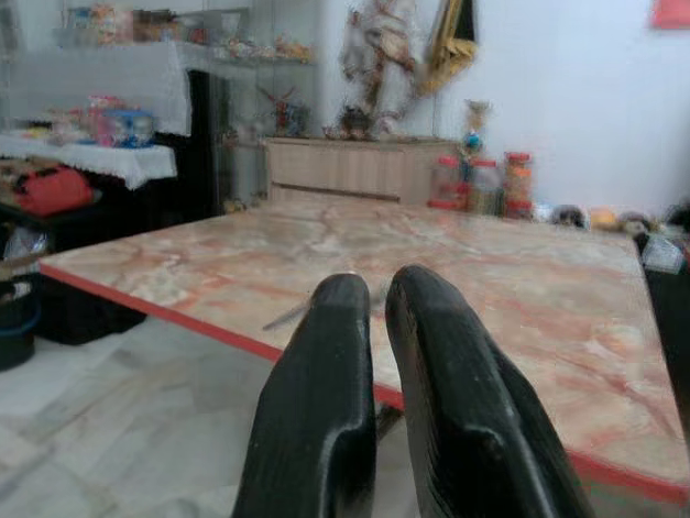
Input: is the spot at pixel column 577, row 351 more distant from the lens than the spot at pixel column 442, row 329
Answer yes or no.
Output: yes
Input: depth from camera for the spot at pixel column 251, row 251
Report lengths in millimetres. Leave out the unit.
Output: 811
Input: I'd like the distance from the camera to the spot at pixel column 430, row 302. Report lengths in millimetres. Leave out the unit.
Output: 80
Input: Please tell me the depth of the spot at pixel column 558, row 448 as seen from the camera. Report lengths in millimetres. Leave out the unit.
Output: 61
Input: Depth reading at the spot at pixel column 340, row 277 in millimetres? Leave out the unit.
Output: 97
